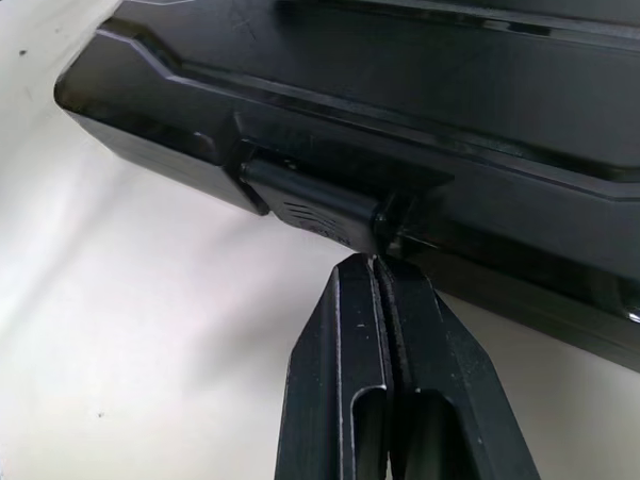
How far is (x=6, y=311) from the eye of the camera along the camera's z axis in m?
0.137

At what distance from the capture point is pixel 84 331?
125mm

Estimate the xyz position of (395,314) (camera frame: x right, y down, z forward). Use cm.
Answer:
(1.3, 1.2, 6.9)

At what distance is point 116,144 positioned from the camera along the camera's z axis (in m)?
0.130

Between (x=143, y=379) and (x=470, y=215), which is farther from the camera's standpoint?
(x=143, y=379)

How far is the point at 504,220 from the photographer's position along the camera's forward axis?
7.8 centimetres

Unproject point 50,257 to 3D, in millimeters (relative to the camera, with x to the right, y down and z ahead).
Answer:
(-92, 6, 141)

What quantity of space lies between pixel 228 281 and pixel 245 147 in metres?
0.039

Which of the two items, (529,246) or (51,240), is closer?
(529,246)

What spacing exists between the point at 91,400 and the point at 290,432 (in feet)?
0.288

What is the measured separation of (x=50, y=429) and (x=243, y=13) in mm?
129

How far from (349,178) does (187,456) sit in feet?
0.258

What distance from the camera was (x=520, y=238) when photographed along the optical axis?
7.7 cm

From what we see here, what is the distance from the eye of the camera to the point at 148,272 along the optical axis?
12.7 centimetres

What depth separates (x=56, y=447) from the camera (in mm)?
113

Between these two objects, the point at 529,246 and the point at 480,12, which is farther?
the point at 480,12

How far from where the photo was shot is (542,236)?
76 millimetres
